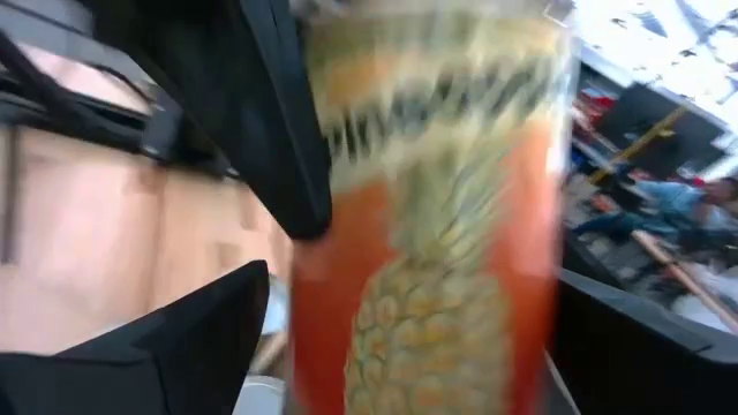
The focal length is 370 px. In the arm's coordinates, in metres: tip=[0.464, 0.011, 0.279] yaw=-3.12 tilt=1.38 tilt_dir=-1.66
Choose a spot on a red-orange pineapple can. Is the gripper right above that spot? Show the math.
Red-orange pineapple can: pixel (427, 231)
Where the gripper would land: (402, 272)
Offset right in the image ≈ -0.010 m (measured in the arm's xy plane; from this camera angle, the point appears right of the landing spot)
Offset up in the image ≈ -0.015 m (measured in the arm's xy plane; from this camera angle, the point appears above the landing spot)
Image right, in the arm's axes = (cos(yaw), sin(yaw)) = (cos(-3.12), sin(-3.12)) = (-1.000, -0.022)
Image up, in the arm's axes = (-sin(yaw), cos(yaw)) = (0.022, -1.000)
Move = offset right * image right + offset up * image up = -0.010 * (-1.000, -0.022) + (-0.015) * (0.022, -1.000) = (0.010, 0.015) m
New position = tip + move = (0.464, 0.011) + (0.010, 0.015) = (0.474, 0.026) m
Length of the move = sqrt(0.010^2 + 0.015^2) = 0.018 m
Lined up (within 0.02 m)? 0.018 < 0.02, so yes
